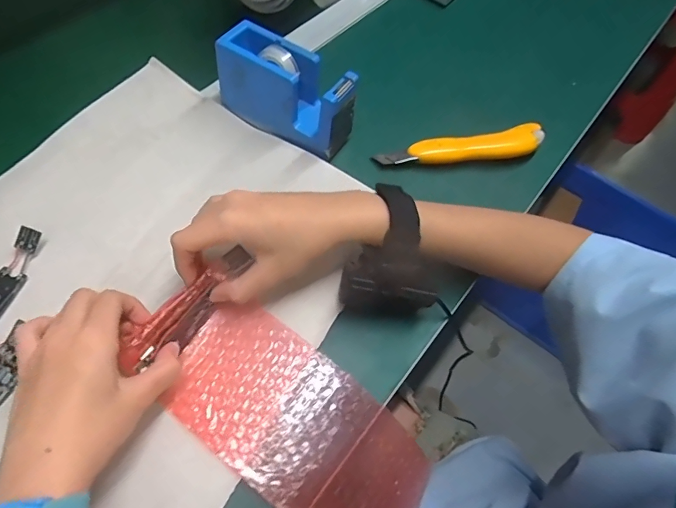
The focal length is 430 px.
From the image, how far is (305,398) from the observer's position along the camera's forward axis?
30.5 centimetres

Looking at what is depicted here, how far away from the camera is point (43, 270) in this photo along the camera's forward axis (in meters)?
0.34

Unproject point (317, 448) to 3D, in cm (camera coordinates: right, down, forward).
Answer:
(-1.4, 13.2, 29.4)

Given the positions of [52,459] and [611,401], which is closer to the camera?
[52,459]

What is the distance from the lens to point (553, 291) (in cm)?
34.1

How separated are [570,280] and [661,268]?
55 millimetres

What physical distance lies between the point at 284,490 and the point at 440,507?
23.8 centimetres

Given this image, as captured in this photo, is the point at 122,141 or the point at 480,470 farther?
the point at 480,470

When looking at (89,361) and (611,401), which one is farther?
(611,401)

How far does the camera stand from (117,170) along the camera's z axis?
397mm

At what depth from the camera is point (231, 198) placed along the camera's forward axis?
0.30 metres

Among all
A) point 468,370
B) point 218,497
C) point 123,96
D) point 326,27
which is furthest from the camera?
point 468,370

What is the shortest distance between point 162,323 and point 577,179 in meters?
1.23

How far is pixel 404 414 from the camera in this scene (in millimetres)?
554

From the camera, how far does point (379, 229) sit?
0.31 m

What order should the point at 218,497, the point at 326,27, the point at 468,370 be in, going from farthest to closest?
the point at 468,370 > the point at 326,27 > the point at 218,497

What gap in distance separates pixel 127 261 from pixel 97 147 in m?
0.12

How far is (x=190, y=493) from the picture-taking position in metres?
0.28

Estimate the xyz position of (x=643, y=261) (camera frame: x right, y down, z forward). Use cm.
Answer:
(21.2, 0.5, 30.6)

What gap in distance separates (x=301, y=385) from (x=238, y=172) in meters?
0.21

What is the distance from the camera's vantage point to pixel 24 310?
1.064ft

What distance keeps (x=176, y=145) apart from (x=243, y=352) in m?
0.22

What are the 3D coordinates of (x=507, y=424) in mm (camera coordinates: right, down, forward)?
(447, 450, 1150)
